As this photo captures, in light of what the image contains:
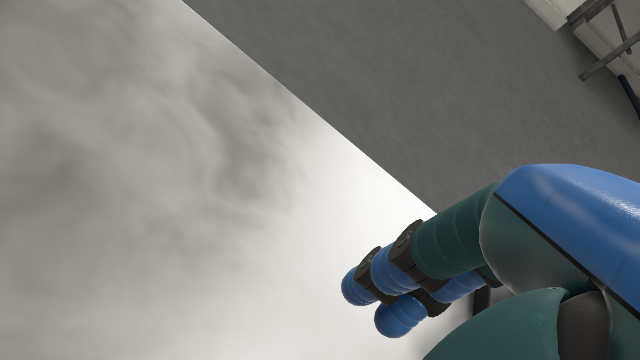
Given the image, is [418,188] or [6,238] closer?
[6,238]

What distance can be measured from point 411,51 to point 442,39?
0.408 metres

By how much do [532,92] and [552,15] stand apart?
1417mm

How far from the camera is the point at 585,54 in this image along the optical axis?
15.817 ft

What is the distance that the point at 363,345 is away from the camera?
0.316 metres

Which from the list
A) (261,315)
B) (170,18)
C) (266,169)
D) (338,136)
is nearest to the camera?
(261,315)

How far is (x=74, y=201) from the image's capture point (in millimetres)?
257

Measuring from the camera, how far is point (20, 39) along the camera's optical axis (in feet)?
0.945

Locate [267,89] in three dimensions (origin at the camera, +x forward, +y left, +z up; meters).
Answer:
(0.390, 0.035, 0.060)

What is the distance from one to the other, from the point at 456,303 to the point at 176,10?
0.859 ft

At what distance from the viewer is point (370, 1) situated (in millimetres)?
2748

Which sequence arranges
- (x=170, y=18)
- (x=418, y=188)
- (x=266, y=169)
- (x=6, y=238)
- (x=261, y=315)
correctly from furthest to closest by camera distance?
1. (x=418, y=188)
2. (x=170, y=18)
3. (x=266, y=169)
4. (x=261, y=315)
5. (x=6, y=238)

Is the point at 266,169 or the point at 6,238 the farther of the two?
the point at 266,169

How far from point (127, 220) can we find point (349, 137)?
1.758 metres

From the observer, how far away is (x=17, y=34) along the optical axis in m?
0.288

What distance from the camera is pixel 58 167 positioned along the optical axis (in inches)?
10.31

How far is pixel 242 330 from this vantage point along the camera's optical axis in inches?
10.78

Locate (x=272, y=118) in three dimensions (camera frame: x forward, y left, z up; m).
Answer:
(0.376, 0.030, 0.039)

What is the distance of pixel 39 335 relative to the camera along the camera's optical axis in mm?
218

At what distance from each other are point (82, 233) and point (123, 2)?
162 mm

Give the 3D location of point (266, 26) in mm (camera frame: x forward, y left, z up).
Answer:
(2074, 188, 538)

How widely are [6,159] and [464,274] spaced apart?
19.2 cm

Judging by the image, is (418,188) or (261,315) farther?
(418,188)
